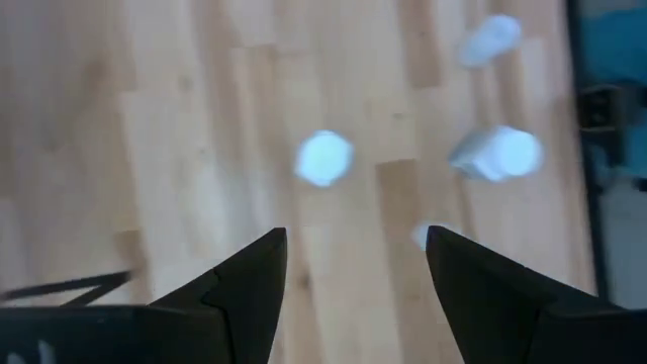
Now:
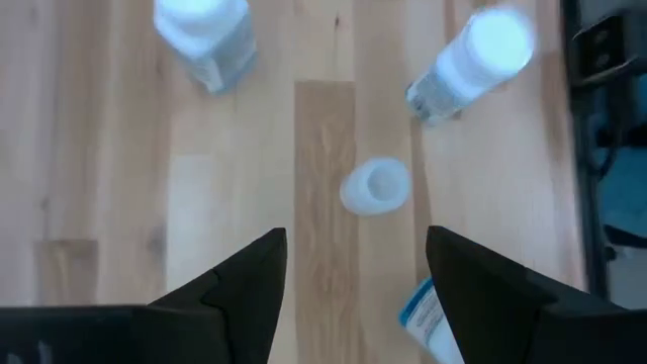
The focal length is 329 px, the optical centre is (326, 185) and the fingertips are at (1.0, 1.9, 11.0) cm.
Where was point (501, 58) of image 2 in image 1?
[515, 165]
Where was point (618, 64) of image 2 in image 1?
[611, 125]
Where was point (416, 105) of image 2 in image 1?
[460, 170]
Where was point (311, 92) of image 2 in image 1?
[386, 170]
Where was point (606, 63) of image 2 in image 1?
[602, 121]
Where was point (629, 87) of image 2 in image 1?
[620, 140]
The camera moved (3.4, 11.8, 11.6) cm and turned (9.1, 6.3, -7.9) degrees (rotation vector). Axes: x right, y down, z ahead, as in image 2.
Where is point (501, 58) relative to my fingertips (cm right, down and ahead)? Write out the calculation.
Match in image 1: (515, 165)
Lens distortion: small
Corrected for the turn = (515, 165) rotated by (-9.1, -6.3, 7.9) degrees = (468, 240)
Parallax in y = 240 - 58 = 182 px
Pixels from centre = 240 - 185 = 55 px
Depth = (focal length × move down - pixels from centre × move ahead) / parallax = (329 × 11.8 - 55 × 11.6) / 182 = (3882.2 - 638) / 182 = 3244.2 / 182 = 17.8 cm
Right of the camera ≈ 9.6 cm
Down from the camera ≈ -7.0 cm
From the fingertips = (right, down, depth) - fingertips = (9.6, -7.0, 17.8) - (1.0, 1.9, 11.0) = (8.6, -8.9, 6.8) cm
Would closing now pinch that exact spot? no
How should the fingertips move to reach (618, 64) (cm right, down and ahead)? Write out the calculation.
Match in image 1: (611, 125)
Lens distortion: small
Corrected for the turn = (611, 125) rotated by (-9.1, -6.3, 7.9) degrees = (553, 214)
Parallax in y = 214 - 64 = 150 px
Pixels from centre = 214 - 185 = 29 px
Depth = (focal length × move down - pixels from centre × move ahead) / parallax = (329 × 11.8 - 29 × 11.6) / 150 = (3882.2 - 336.4) / 150 = 3545.8 / 150 = 23.6 cm
Right of the camera ≈ 21.2 cm
Down from the camera ≈ -8.8 cm
From the fingertips = (right, down, depth) - fingertips = (21.2, -8.8, 23.6) - (1.0, 1.9, 11.0) = (20.2, -10.7, 12.6) cm
Would closing now pinch that exact spot? no
